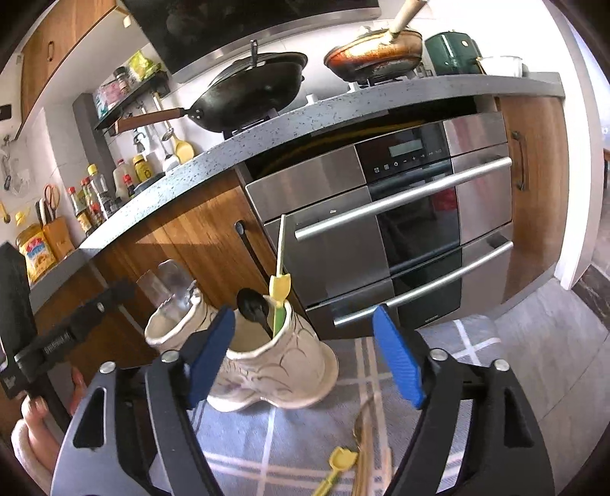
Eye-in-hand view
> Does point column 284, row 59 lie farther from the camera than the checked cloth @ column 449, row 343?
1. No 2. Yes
2
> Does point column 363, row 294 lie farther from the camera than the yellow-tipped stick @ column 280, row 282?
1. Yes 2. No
1
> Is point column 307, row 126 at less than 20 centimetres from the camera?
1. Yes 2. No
2
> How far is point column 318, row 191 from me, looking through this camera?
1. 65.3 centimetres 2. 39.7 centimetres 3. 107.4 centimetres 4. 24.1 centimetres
2
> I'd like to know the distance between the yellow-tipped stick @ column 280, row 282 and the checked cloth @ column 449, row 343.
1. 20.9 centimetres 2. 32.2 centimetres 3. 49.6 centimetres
1
